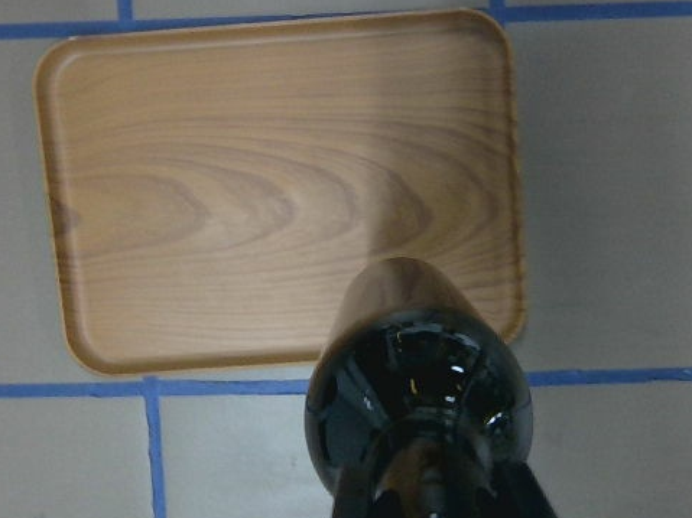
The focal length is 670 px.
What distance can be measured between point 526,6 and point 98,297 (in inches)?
13.58

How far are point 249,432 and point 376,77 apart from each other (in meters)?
0.257

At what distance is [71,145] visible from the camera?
1.497 feet

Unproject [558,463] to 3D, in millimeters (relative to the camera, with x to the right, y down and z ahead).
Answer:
(148, 143, 457)

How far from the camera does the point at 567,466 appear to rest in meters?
0.456

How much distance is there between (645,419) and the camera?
45.0 centimetres

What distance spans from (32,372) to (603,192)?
40.9 centimetres

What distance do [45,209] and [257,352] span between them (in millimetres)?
173

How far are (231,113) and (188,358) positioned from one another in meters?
0.169

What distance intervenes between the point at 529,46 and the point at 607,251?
14.5cm

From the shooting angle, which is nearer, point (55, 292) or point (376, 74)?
point (376, 74)

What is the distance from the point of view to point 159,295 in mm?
463

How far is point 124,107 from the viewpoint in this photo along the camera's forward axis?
45.1 centimetres

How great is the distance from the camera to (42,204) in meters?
0.464

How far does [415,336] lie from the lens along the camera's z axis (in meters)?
0.210

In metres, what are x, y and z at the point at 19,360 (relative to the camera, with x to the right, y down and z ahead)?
(-0.226, 0.070, 0.476)

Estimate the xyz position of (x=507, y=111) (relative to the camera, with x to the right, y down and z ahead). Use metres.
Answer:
(0.106, -0.096, 0.431)

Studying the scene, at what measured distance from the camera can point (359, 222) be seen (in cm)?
44.7

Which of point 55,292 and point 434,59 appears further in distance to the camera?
point 55,292

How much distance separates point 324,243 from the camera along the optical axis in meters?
0.450

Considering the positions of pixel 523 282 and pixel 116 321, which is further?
pixel 116 321
